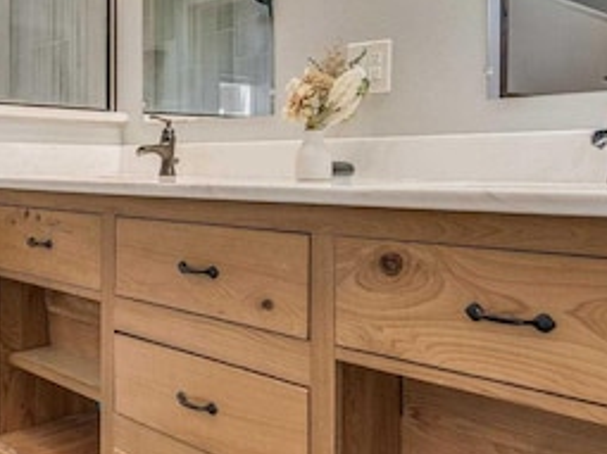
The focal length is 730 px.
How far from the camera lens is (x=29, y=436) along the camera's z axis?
205 cm

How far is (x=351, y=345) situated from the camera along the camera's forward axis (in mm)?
1163

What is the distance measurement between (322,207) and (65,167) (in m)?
1.35

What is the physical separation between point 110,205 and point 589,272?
3.28ft

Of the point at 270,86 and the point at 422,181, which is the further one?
the point at 270,86

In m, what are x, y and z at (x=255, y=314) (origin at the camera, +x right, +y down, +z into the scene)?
(-0.09, 0.15, 1.28)

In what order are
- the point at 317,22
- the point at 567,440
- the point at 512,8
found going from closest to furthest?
1. the point at 567,440
2. the point at 512,8
3. the point at 317,22

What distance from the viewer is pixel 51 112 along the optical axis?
2.22 metres

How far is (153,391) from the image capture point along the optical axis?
1.49 metres

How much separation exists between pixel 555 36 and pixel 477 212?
626 millimetres

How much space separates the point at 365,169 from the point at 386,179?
0.06 meters

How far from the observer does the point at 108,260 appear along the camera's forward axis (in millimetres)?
1580

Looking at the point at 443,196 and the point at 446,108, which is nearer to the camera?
the point at 443,196

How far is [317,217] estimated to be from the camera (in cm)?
119

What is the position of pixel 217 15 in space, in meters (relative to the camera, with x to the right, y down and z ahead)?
(-0.25, -0.62, 2.09)

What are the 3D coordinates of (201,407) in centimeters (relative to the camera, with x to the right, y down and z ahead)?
(-20, 34, 138)

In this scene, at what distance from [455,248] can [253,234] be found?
0.38 metres

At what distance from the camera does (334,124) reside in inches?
67.0

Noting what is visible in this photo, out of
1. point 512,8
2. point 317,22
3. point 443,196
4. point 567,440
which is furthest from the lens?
point 317,22

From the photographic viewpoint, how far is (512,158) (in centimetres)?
150

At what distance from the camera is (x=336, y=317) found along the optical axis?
3.86 feet

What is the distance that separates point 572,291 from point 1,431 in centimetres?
169

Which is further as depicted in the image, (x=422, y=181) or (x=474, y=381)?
(x=422, y=181)
